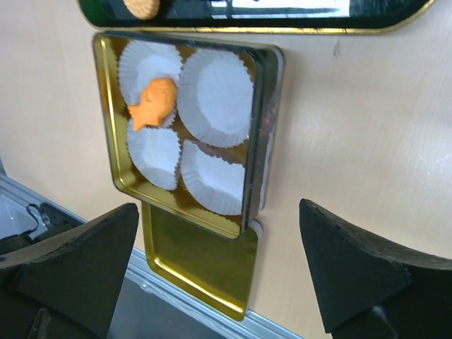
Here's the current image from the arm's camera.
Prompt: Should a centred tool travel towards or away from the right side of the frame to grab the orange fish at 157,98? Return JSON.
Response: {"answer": "away from"}

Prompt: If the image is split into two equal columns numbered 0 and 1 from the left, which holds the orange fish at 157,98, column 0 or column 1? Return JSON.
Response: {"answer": "column 0"}

